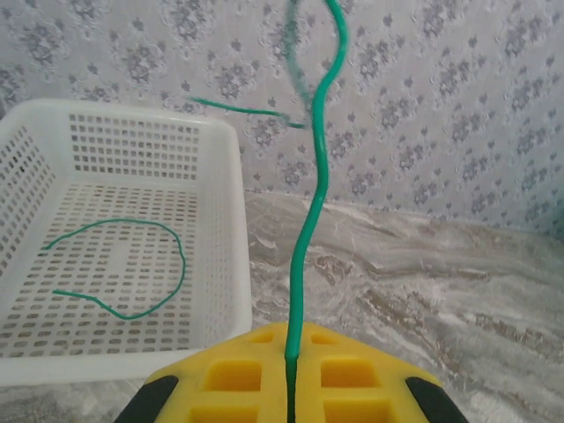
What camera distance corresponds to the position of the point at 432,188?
23.19 inches

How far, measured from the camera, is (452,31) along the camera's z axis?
1.386 ft

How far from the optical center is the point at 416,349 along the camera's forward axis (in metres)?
0.406

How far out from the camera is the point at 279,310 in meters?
0.404

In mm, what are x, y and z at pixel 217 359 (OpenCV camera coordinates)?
(-14, 30, 70)

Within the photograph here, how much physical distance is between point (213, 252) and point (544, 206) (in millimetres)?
610

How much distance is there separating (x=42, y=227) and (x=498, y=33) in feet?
1.981

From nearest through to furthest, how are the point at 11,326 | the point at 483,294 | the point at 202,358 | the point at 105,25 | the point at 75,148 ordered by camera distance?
the point at 202,358 → the point at 11,326 → the point at 105,25 → the point at 75,148 → the point at 483,294

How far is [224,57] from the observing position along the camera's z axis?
0.433 meters

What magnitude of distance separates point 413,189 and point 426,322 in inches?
9.41

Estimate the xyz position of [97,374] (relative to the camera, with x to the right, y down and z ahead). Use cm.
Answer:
(-12.2, 10.6, 22.2)

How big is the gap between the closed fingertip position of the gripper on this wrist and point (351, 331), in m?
0.337

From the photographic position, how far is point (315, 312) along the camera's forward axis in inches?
16.26

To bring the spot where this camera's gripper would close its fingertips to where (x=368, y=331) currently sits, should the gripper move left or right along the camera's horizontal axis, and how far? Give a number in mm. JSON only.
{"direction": "right", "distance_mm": 97}

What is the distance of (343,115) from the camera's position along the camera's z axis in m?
0.493

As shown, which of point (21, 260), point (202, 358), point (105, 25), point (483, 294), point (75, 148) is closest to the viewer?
point (202, 358)

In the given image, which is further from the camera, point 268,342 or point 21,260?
point 21,260

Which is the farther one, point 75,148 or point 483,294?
point 483,294

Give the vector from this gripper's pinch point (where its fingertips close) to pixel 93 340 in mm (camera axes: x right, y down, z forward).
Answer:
(-186, 88, 235)

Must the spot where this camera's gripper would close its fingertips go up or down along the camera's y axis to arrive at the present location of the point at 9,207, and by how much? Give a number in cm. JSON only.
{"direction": "up", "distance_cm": 4.0}

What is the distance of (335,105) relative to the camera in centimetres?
48.2

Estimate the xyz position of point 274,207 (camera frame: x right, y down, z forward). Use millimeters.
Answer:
(-18, -7, 536)

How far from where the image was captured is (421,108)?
0.490 m

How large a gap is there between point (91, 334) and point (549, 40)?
2.065ft

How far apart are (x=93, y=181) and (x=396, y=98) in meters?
0.438

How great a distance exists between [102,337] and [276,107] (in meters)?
0.347
